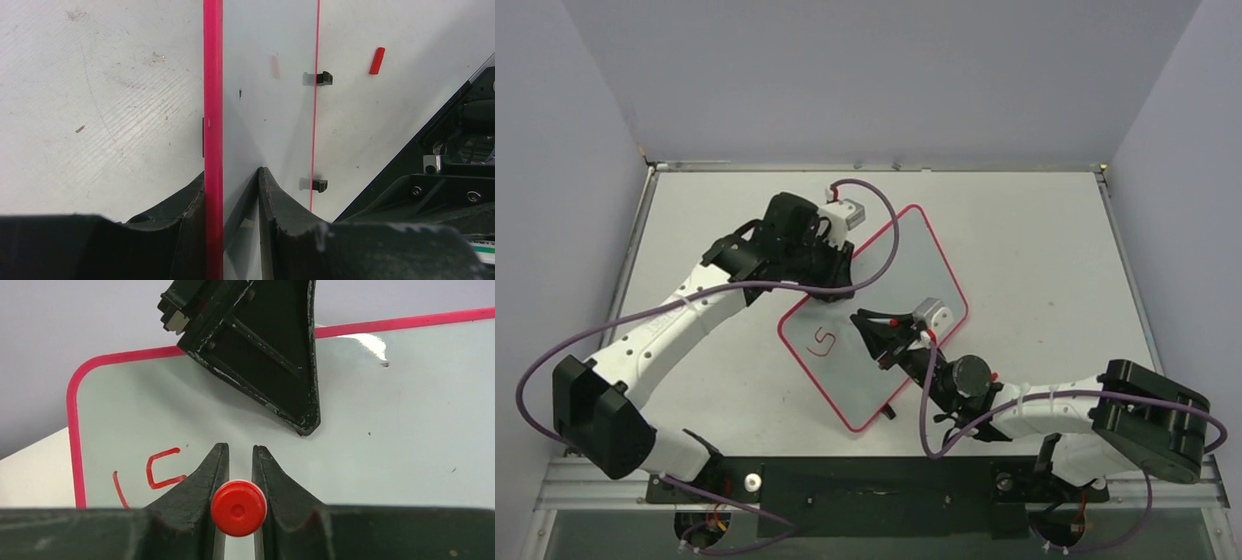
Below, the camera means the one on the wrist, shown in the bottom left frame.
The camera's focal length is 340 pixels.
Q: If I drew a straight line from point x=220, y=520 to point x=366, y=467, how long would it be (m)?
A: It's about 0.129 metres.
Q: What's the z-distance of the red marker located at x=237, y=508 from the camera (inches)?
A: Somewhere near 3.1 inches.
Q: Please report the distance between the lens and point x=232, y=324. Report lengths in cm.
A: Maybe 15.4 centimetres.
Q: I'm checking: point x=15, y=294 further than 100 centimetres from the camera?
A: no
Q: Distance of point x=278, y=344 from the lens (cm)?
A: 16.5 centimetres or so.
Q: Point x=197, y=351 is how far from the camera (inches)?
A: Somewhere near 6.1 inches.
